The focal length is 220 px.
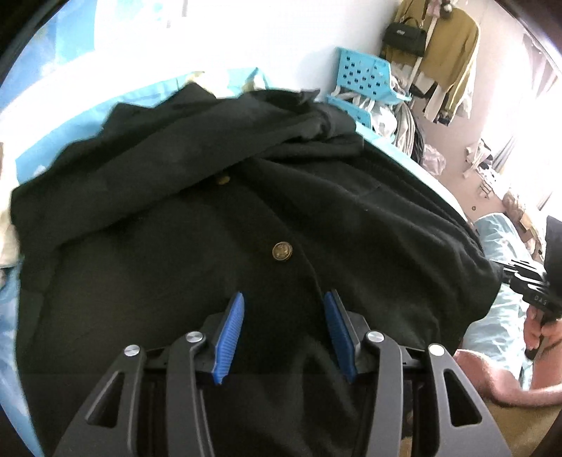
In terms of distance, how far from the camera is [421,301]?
126mm

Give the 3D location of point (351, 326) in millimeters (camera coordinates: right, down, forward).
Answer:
(31, 37, 83)

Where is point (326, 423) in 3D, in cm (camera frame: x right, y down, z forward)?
(2.3, 9.1, 7.7)

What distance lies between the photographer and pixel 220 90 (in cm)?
37.5

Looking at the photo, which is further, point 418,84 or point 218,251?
point 418,84

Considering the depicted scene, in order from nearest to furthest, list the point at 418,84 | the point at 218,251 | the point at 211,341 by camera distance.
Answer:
the point at 211,341
the point at 218,251
the point at 418,84

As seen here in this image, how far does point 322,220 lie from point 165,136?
0.463 feet

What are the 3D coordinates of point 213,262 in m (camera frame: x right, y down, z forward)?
(-0.041, 0.014, 0.127)

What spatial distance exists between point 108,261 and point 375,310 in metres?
0.178

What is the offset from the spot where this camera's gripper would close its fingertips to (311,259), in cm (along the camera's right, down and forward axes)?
(2.0, -2.3, 0.7)

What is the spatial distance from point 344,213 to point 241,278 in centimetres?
8.7

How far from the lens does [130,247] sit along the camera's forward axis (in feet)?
0.400

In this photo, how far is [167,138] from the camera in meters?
0.141

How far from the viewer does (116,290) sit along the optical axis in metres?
0.104

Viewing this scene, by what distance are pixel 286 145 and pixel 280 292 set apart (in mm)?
139

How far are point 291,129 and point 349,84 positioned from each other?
65.7 cm

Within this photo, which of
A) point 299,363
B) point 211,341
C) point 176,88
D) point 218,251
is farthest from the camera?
point 176,88

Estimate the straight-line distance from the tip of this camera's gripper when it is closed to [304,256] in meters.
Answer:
0.030

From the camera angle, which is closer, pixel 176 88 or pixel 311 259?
pixel 311 259

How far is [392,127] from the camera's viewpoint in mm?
722

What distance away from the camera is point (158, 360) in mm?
64

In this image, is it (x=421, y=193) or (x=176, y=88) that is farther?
(x=176, y=88)

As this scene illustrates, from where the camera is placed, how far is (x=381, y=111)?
0.664m

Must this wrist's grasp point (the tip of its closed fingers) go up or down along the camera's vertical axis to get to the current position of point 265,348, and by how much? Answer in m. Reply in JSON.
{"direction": "down", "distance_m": 0.022}

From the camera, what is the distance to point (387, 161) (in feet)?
0.715

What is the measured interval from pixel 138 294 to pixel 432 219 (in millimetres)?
245

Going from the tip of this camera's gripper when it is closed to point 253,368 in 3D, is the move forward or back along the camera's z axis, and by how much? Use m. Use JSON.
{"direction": "back", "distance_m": 0.035}
